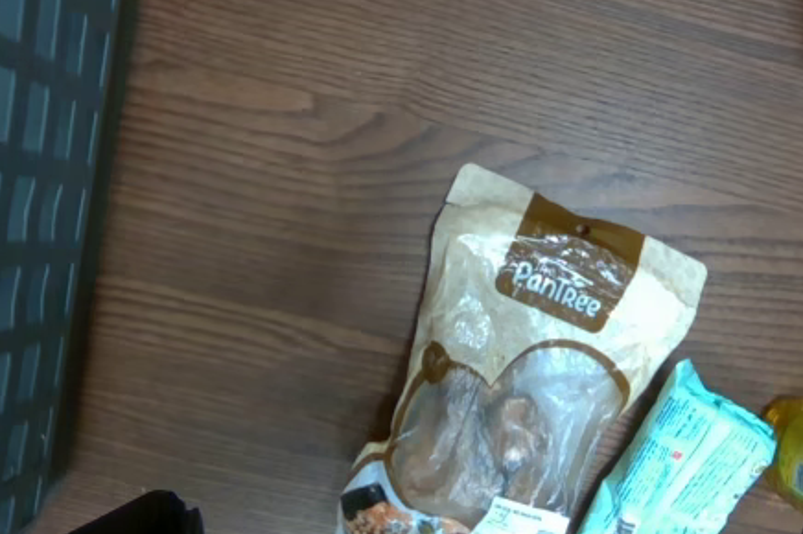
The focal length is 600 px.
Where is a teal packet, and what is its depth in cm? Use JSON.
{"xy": [702, 450], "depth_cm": 33.5}
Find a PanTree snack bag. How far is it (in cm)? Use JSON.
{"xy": [562, 297], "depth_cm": 33.2}
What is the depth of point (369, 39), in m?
0.329
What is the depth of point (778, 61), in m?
0.346
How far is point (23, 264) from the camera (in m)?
0.242
